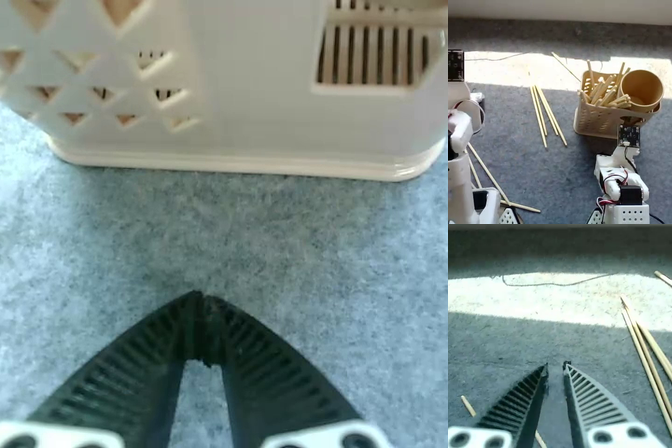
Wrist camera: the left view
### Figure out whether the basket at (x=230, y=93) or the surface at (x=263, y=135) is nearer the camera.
The basket at (x=230, y=93)

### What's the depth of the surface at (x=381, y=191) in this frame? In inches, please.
Roughly 5.7 in

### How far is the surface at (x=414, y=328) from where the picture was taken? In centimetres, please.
Roughly 13.4 cm

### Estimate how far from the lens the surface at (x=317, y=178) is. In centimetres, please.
Roughly 14.7 cm

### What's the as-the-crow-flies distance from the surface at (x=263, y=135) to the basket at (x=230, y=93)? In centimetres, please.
Roughly 2.7 cm

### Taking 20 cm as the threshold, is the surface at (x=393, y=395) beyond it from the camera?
No

